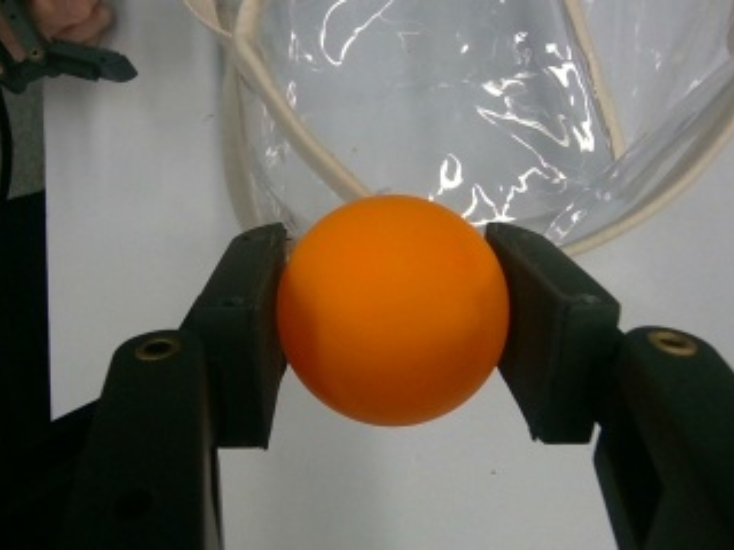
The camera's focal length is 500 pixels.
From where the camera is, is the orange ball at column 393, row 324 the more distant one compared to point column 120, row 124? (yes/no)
No.

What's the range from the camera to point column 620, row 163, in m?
0.324

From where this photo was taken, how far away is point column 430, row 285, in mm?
87

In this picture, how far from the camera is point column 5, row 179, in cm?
54.4

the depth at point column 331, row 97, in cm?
35.1

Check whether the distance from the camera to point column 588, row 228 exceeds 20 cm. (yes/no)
Yes.

